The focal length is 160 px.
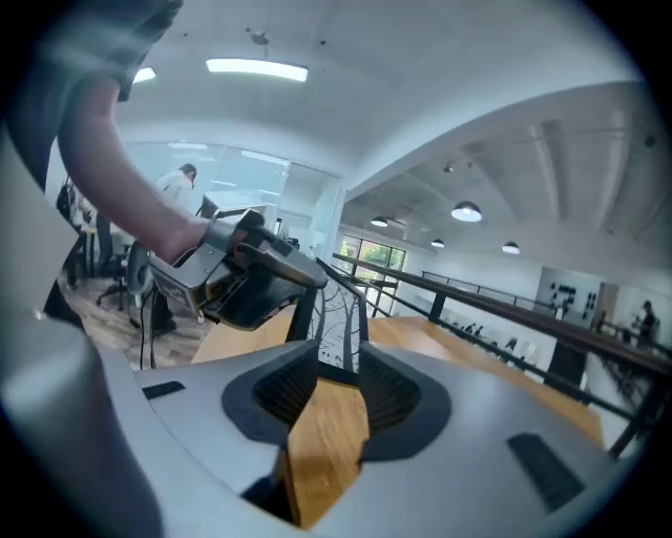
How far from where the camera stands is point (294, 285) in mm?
189

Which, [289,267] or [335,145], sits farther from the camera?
[335,145]

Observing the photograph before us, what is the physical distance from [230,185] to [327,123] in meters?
1.95

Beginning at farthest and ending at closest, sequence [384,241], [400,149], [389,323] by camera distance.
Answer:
[384,241], [400,149], [389,323]

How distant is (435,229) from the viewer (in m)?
5.43

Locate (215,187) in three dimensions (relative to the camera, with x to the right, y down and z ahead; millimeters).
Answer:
(-1894, -1205, 1960)

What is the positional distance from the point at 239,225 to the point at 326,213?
292.1cm

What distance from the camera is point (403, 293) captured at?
265.18 inches

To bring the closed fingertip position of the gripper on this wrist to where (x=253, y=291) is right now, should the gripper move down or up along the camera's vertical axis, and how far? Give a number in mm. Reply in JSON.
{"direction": "up", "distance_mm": 23}

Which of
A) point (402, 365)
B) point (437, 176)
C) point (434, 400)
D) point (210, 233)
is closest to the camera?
point (434, 400)

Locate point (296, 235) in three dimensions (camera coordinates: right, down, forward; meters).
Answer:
(-1.161, -0.826, 4.365)

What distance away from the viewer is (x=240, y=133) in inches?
73.51

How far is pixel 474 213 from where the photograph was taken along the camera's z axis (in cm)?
203.5

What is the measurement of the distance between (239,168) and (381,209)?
429.9 cm

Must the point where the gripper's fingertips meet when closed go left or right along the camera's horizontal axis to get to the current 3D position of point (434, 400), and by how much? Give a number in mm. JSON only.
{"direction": "right", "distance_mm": 44}

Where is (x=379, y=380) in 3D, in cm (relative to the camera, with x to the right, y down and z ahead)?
(2.5, 7.0, 8.2)

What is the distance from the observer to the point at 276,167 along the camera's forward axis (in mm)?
2226

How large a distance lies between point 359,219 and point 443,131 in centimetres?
420.4

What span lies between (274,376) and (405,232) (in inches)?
232.75

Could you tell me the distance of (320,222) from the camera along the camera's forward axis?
3.15 m

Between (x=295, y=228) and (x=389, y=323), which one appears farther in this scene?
(x=295, y=228)

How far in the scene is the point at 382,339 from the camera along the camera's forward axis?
55.1 centimetres

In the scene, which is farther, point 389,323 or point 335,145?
point 335,145

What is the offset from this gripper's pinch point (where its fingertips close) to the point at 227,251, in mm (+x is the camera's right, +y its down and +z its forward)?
(-102, -66, 32)

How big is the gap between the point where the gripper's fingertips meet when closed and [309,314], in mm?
46

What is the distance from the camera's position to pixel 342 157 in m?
2.48

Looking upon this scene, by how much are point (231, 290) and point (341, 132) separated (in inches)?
128.50
